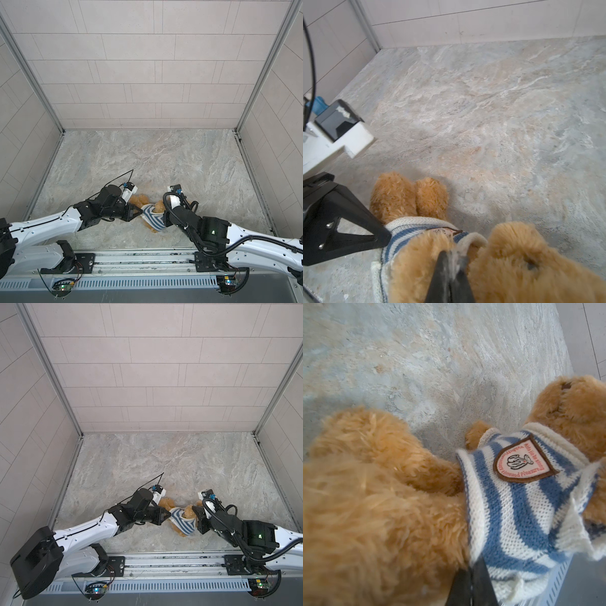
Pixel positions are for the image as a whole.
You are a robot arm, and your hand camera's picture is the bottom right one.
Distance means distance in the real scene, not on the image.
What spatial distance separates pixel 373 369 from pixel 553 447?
16.5cm

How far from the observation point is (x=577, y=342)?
1.618 feet

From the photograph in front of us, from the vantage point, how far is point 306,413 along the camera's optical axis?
5.30 inches

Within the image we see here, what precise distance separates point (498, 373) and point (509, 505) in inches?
9.33

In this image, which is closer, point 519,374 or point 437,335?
point 437,335

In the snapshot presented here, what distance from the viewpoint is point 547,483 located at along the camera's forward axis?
9.1 cm

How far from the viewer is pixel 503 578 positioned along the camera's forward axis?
0.290 ft

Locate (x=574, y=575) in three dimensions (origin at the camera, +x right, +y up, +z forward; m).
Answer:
(0.252, -0.237, 0.317)

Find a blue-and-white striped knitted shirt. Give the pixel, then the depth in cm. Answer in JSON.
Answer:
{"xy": [515, 513], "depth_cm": 8.7}

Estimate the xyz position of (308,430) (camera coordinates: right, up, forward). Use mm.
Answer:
(-104, 16, 134)

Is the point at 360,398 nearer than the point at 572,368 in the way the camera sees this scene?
Yes

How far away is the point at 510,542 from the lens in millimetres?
84

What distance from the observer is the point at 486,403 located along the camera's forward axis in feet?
0.799

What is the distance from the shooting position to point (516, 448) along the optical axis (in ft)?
0.376

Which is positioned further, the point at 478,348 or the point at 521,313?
the point at 521,313

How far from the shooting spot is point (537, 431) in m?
0.126

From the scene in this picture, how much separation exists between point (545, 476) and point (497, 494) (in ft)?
0.099

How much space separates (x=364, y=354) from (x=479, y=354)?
0.153 m
